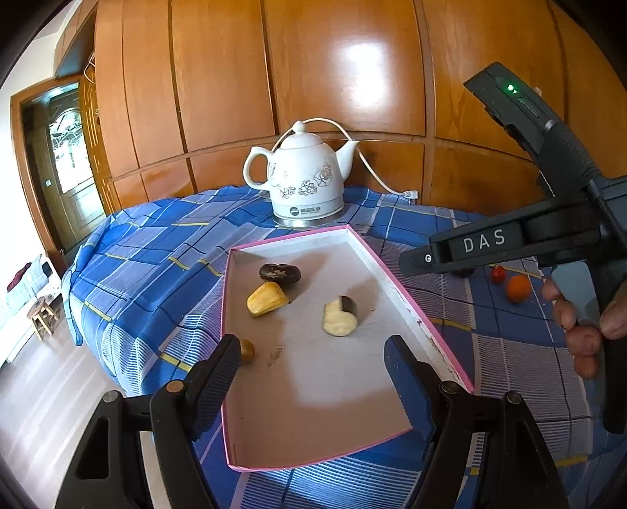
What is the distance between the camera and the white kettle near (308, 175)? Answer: That's 0.398 meters.
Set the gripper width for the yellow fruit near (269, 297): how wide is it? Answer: 0.029 meters wide.
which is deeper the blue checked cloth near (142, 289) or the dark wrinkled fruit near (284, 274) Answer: Probably the blue checked cloth.
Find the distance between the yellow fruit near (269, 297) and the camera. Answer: Roughly 0.255 meters from the viewpoint.
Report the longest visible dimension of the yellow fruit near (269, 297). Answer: About 0.043 meters, I think.
